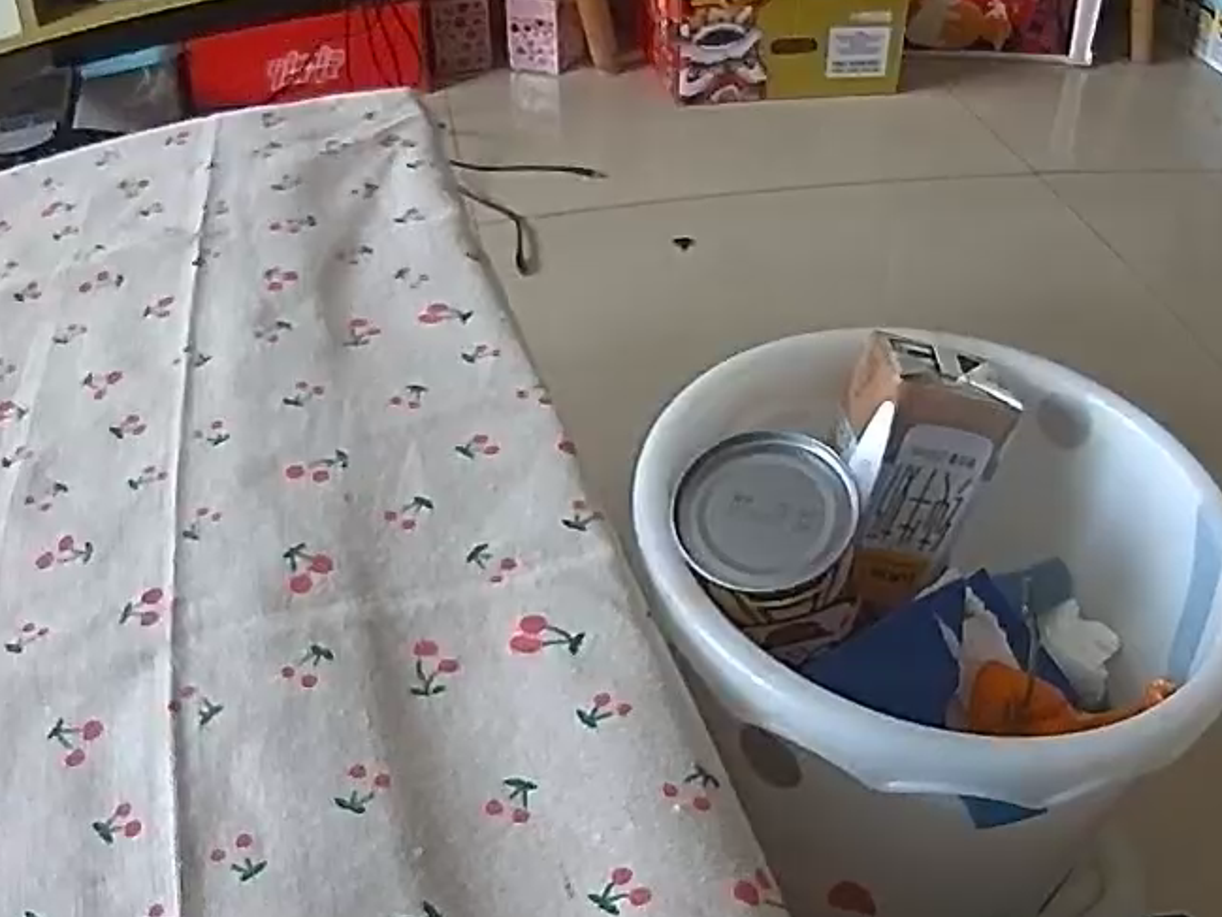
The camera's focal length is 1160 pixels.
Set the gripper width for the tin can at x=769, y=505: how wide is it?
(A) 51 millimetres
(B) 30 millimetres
A
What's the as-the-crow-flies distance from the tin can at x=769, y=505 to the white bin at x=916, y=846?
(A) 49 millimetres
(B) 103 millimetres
B
